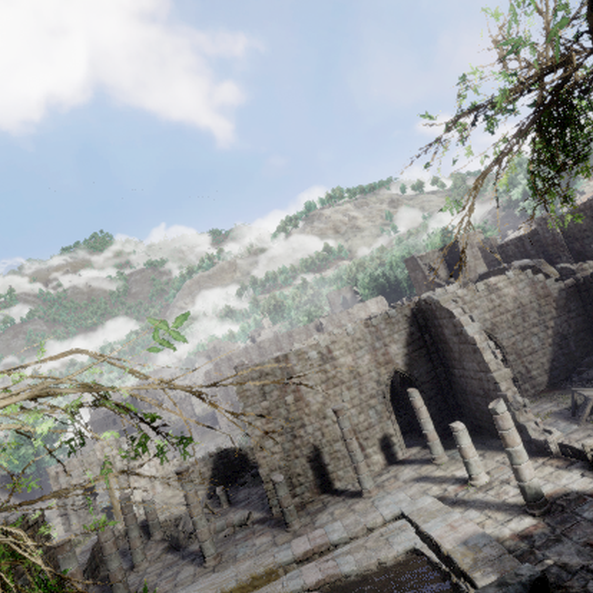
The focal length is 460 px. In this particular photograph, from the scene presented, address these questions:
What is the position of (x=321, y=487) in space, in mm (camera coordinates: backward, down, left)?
(-22797, 9145, -1257)

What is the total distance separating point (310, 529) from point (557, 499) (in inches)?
371

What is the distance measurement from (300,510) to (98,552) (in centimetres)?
1078

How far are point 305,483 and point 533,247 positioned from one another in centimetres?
2514

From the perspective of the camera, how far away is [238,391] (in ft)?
73.5

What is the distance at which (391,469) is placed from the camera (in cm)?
2247

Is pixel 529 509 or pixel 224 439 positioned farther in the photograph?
pixel 224 439

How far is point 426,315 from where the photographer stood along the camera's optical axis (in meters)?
23.7

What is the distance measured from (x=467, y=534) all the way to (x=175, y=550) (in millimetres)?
15051

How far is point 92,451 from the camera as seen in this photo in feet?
130

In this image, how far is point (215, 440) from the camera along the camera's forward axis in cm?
6622

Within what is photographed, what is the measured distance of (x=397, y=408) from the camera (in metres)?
33.3

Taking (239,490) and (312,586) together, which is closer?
(312,586)

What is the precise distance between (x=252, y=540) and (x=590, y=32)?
70.8 feet

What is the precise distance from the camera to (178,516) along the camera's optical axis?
26.4 metres

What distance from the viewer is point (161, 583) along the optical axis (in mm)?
19504

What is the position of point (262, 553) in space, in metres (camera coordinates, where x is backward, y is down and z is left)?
(-17.65, 9.41, 1.20)

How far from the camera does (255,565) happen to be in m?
16.9

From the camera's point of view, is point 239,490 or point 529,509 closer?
point 529,509

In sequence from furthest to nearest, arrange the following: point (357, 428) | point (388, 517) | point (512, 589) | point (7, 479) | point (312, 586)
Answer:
point (7, 479) → point (357, 428) → point (388, 517) → point (312, 586) → point (512, 589)

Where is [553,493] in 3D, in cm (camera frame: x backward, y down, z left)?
(-1456, 610, -806)

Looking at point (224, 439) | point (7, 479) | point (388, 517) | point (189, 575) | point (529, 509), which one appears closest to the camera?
point (529, 509)

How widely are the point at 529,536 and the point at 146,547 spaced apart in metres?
19.5
